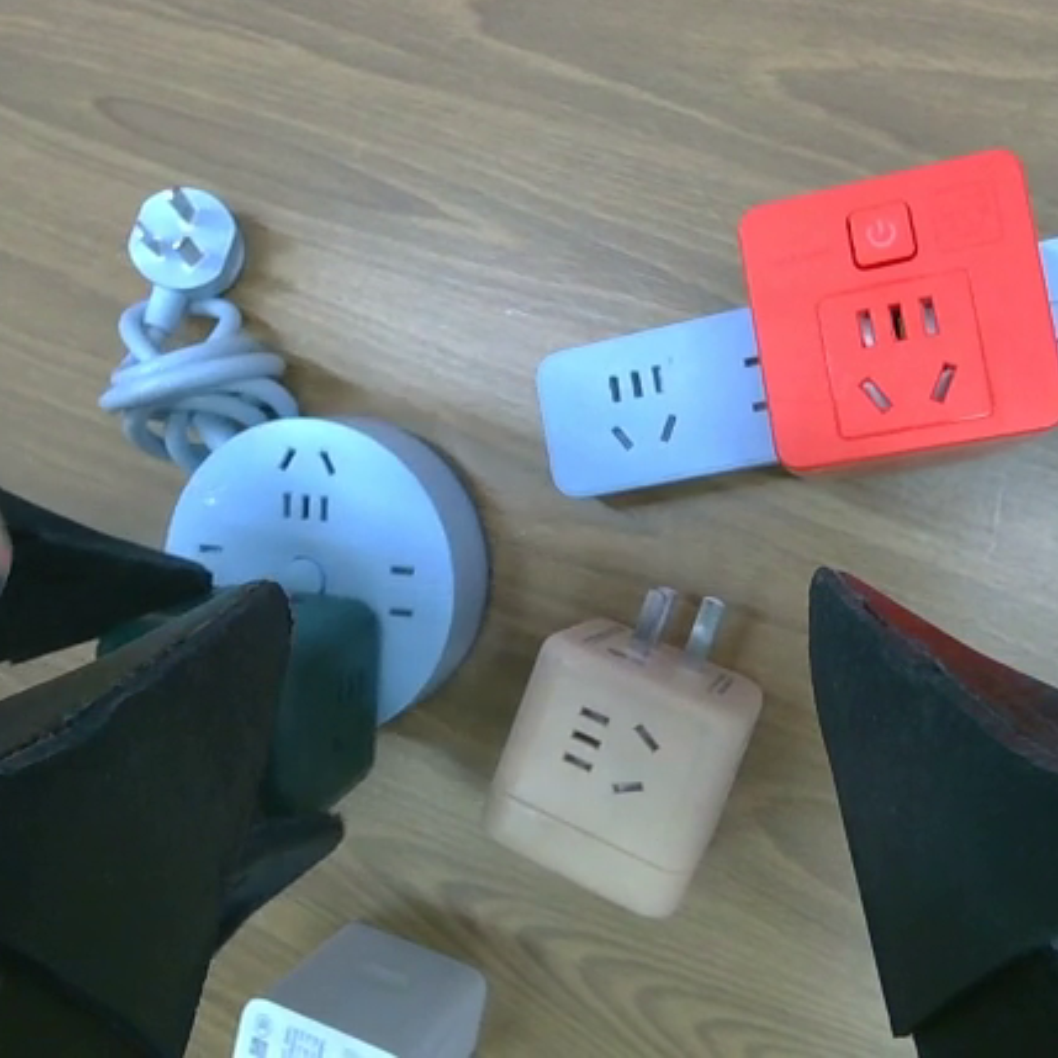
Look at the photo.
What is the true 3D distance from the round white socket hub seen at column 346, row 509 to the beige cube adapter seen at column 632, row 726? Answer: roughly 112 millimetres
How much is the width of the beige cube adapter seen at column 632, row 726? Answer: Looks like 57 millimetres.
